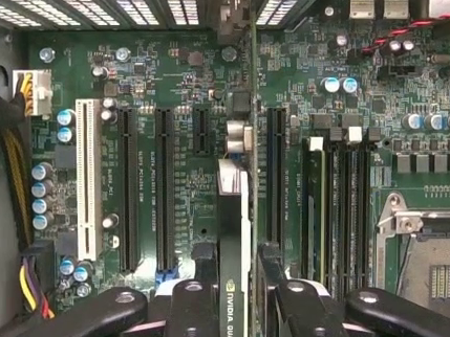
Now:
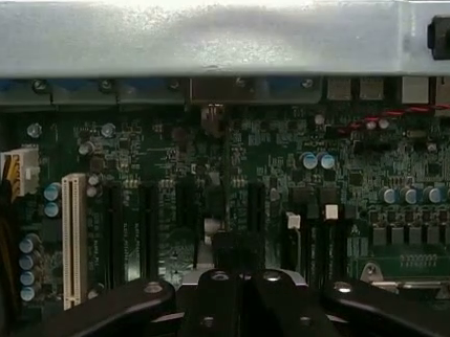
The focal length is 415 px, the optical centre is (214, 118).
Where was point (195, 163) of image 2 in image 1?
[212, 89]
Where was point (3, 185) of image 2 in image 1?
[17, 97]
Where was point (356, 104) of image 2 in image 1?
[378, 27]
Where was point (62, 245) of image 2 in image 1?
[76, 171]
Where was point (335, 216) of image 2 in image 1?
[358, 138]
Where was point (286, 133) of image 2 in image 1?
[307, 58]
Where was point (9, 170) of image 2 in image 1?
[22, 86]
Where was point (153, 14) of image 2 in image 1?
out of view
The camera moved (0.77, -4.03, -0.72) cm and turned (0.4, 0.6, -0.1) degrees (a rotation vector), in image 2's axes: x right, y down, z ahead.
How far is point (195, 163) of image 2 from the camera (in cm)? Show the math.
In image 1: (212, 89)
Lens distortion: small
Without the rotation = (212, 89) rotated by (-0.4, -0.6, 0.1) degrees = (208, 92)
Parallax in y = 92 - 163 = -71 px
Pixels from centre = 92 - 118 = -26 px
Depth = (focal length * move down - pixels from centre * move ahead) / parallax = (415 * (-4.03) - (-26) * (-0.72)) / (-71) = (-1672.45 - 18.72) / (-71) = -1691.17 / (-71) = 23.8 cm
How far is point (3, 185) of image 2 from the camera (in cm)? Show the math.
In image 1: (17, 97)
Lens distortion: small
Without the rotation = (17, 97) rotated by (-0.4, -0.6, 0.1) degrees = (12, 99)
Parallax in y = 99 - 185 = -86 px
Pixels from centre = 99 - 118 = -19 px
Depth = (focal length * move down - pixels from centre * move ahead) / parallax = (415 * (-4.03) - (-19) * (-0.72)) / (-86) = (-1672.45 - 13.68) / (-86) = -1686.13 / (-86) = 19.6 cm
